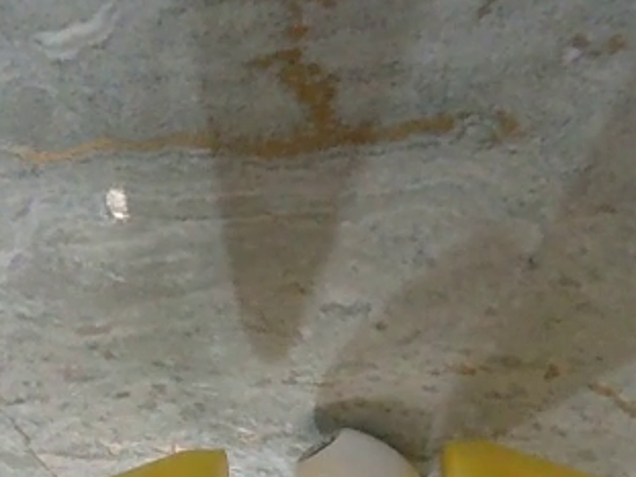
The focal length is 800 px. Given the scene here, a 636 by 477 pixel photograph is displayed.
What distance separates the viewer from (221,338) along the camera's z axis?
0.298ft

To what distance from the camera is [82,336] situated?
94 millimetres

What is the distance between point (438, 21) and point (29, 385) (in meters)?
0.068

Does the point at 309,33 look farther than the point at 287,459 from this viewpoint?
No

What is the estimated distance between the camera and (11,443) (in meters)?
0.108

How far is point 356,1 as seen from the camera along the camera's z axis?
0.212ft

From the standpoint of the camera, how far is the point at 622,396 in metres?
0.088

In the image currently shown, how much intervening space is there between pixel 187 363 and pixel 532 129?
0.158 ft

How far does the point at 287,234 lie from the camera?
0.264 feet

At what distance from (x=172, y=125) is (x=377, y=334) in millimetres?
32

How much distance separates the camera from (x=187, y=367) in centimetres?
9.4

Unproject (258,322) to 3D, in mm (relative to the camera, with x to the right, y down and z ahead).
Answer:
(-6, 9, 89)

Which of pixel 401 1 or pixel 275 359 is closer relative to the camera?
pixel 401 1

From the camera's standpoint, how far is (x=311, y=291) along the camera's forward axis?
85 mm

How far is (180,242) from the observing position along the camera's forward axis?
8.3 centimetres

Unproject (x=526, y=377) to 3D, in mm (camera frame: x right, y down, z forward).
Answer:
(23, 15, 88)

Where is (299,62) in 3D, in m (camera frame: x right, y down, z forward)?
(-0.002, -0.015, 0.069)

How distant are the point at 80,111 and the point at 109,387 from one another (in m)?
0.038

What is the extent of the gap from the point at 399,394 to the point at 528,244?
2.5 centimetres
